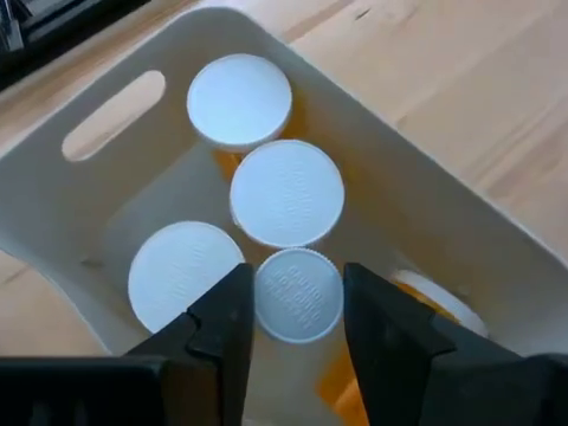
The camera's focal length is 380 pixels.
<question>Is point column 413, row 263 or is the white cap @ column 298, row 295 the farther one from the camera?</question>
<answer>point column 413, row 263</answer>
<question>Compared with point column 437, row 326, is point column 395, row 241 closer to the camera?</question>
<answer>no</answer>
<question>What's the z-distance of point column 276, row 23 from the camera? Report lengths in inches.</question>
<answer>about 10.7in</answer>
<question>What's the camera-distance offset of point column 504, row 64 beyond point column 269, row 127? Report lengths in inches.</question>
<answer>about 3.6in</answer>
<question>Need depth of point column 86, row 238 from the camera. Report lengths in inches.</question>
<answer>about 8.6in</answer>
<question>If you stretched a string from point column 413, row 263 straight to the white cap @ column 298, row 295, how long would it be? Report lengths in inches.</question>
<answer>about 5.1in</answer>
